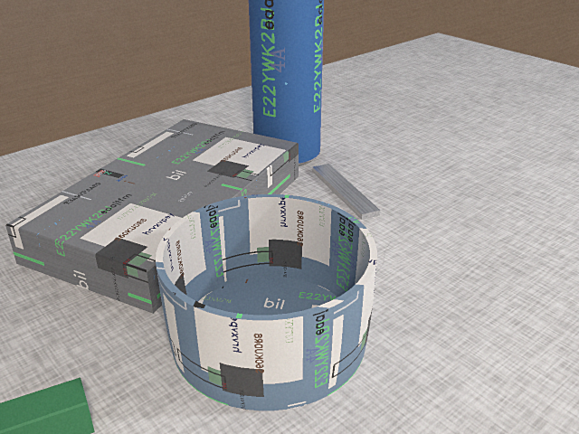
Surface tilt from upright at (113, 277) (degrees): 0
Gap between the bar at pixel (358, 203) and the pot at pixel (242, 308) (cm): 7.7
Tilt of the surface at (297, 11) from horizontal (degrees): 90
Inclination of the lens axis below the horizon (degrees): 31
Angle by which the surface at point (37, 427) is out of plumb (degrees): 0
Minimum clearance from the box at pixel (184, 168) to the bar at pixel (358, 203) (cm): 1.4
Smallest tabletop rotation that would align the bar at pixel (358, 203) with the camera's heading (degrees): 23
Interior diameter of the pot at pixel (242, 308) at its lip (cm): 9.6
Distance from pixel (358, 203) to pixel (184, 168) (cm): 12.1
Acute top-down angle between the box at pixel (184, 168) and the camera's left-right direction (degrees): 63
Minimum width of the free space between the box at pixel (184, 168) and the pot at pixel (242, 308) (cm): 1.2
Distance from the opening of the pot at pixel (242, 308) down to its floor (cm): 5.2
